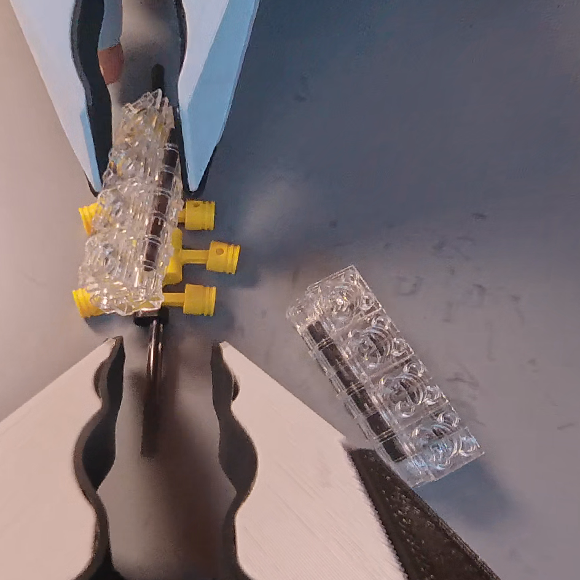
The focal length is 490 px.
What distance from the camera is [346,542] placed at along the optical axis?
7.3 centimetres

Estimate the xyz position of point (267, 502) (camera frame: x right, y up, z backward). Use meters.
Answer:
(-0.003, -0.036, -0.079)

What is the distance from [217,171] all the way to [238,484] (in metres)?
0.125

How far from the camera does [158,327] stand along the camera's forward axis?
155 mm

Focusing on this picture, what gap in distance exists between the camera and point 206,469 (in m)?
0.141

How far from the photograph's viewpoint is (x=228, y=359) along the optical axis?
0.124 metres

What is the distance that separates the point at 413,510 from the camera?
0.271 ft

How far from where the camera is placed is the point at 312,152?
20.5 cm

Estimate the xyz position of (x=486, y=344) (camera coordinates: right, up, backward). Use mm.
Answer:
(62, -21, -181)

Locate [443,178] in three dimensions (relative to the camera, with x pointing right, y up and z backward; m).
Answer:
(0.052, 0.036, -0.211)

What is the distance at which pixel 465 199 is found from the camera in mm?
208

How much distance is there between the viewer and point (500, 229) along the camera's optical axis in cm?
20.4

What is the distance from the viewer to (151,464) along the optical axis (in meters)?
0.138
